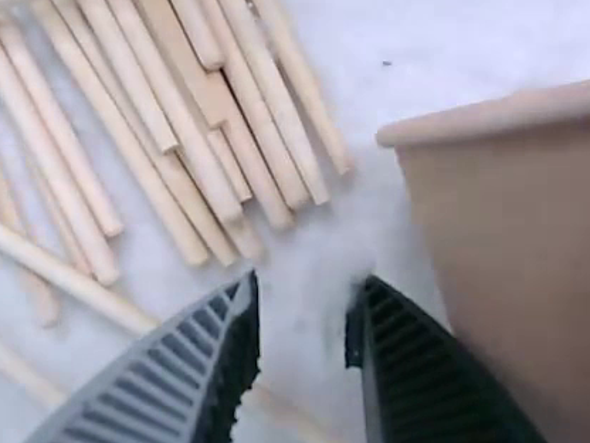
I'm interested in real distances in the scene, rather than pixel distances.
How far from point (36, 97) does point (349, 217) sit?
0.081 meters

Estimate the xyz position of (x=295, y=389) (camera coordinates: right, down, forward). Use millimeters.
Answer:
(0, 39, 152)

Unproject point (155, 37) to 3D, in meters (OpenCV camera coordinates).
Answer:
(-0.033, -0.043, 0.147)

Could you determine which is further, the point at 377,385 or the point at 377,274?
the point at 377,274

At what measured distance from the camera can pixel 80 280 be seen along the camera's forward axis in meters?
0.154

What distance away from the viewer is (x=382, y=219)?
0.148 m

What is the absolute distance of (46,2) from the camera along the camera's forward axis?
0.151 m

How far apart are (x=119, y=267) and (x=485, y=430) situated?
9.8 cm

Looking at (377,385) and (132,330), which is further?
(132,330)

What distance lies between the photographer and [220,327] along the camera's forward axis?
0.115 m

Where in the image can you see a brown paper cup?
(582, 266)

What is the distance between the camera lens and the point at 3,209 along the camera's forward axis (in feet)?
0.526

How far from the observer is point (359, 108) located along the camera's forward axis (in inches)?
5.82

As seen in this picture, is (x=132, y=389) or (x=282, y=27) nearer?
(x=132, y=389)

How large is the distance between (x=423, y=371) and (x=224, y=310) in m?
0.038

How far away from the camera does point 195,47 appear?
14.5cm

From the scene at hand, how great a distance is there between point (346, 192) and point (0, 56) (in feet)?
0.296

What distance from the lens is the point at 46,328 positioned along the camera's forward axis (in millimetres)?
162
